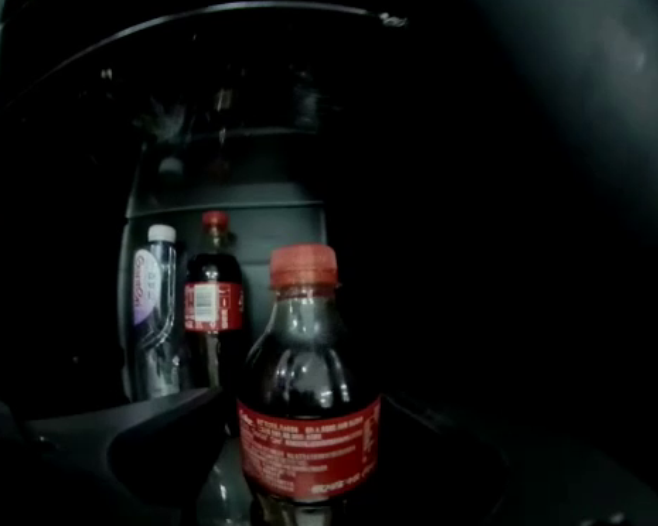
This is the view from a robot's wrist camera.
(1) Depth of the soda bottle at column 309, row 424 from the viewer (cm)? Answer in JSON.
Solution: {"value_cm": 5.5}
(2) Between the spot at column 330, row 317 and the soda bottle at column 309, row 424, what's the distance (cm)? Answer in JSON.
Solution: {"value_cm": 3.8}
(3) farther from camera: the spot at column 179, row 225 than the spot at column 360, row 422? Answer in JSON.
Solution: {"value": true}
(4) depth check: the spot at column 330, row 317 beyond the spot at column 310, row 235? Answer in JSON.
Solution: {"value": false}
(5) Measure the spot at column 166, row 226 to the spot at column 179, row 225, straight line. Answer in cm. Answer in JSON.
Solution: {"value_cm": 4.3}
(6) distance camera the spot at column 166, row 226
Answer in cm. Answer in JSON.
Solution: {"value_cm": 20.6}
(7) Could you estimate how far the spot at column 286, row 440 is from the camera (cm)? Answer in JSON.
Solution: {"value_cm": 5.5}
